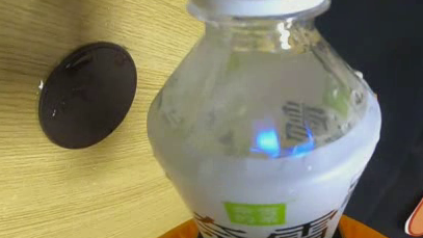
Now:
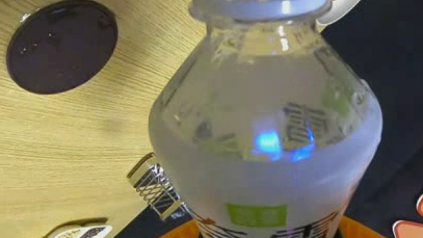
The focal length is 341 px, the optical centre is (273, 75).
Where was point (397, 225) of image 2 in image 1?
out of view
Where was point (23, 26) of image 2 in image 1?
[45, 89]
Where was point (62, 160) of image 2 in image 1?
[128, 202]
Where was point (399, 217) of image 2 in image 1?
out of view
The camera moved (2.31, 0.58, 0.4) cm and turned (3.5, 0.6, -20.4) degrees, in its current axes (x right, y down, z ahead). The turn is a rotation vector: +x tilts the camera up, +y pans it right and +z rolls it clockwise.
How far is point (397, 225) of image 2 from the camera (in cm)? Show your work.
Same point in image 1: out of view, so can't triangulate
Estimated depth ~ 52.7 cm
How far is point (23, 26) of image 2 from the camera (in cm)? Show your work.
Same point in image 1: (45, 89)
Lens distortion: too large to triangulate
Estimated depth ~ 18.7 cm
